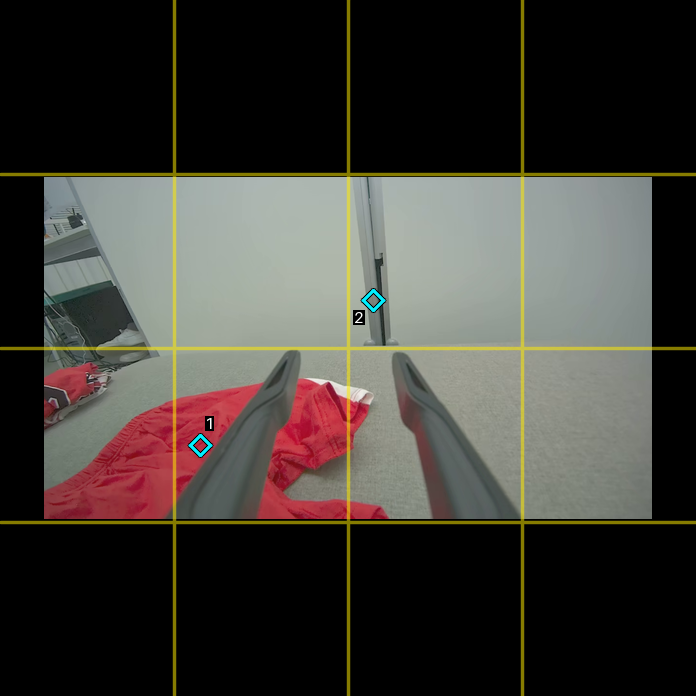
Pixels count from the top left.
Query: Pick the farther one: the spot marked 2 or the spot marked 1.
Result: The spot marked 2
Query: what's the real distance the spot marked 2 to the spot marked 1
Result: 0.555 m
